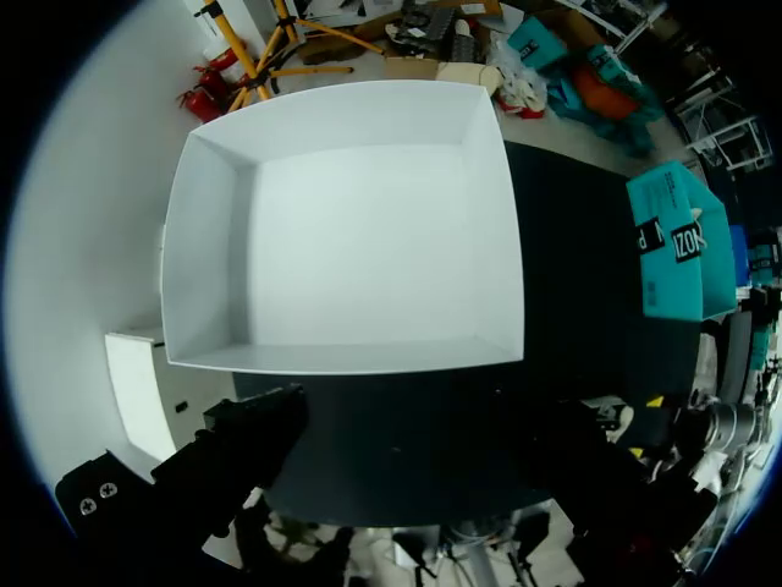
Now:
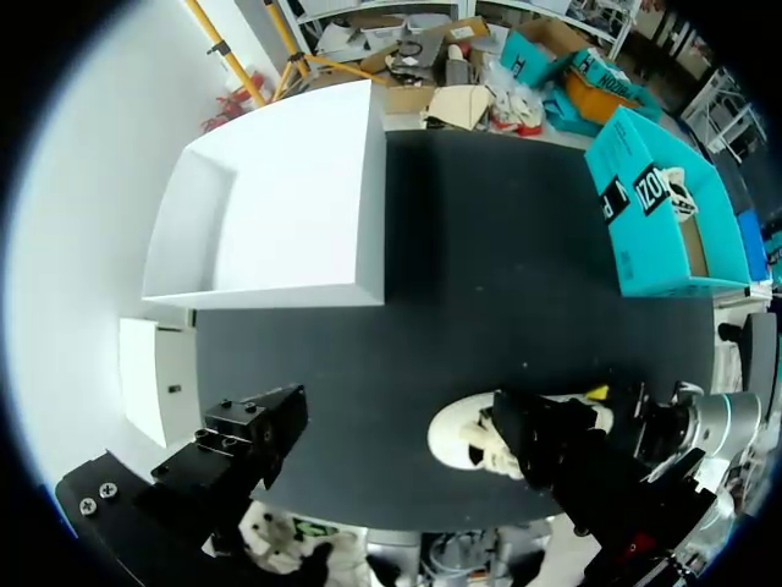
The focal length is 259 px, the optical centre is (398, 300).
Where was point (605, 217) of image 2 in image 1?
[638, 247]
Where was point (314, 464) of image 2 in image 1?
[400, 485]
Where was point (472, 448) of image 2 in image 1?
hidden
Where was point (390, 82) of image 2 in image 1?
[388, 51]
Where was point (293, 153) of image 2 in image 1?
[344, 145]
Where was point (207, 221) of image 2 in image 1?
[224, 230]
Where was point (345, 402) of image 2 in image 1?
[436, 430]
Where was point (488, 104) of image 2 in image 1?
[497, 86]
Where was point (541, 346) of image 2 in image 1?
[589, 362]
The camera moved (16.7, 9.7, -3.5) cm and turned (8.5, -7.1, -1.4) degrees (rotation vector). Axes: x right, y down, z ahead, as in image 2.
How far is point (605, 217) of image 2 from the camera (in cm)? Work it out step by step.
Same point in image 1: (638, 247)
Lens distortion: too large to triangulate
Depth: about 33.1 cm
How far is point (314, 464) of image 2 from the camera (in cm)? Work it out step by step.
Same point in image 1: (400, 485)
Lens distortion: too large to triangulate
Depth: about 33.2 cm
